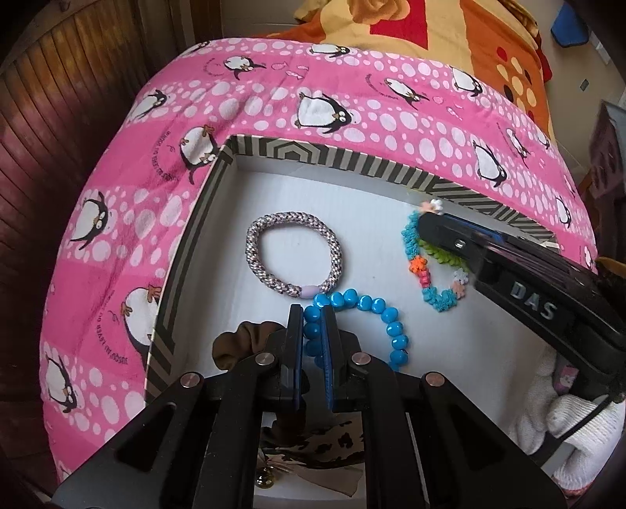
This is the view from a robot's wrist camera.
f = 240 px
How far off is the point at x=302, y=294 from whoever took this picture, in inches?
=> 5.4
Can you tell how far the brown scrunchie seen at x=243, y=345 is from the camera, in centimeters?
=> 11.0
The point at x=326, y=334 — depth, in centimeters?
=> 9.5
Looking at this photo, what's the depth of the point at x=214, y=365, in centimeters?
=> 12.0
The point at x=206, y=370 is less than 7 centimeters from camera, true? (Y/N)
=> N
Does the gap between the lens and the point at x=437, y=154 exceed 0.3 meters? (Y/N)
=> N
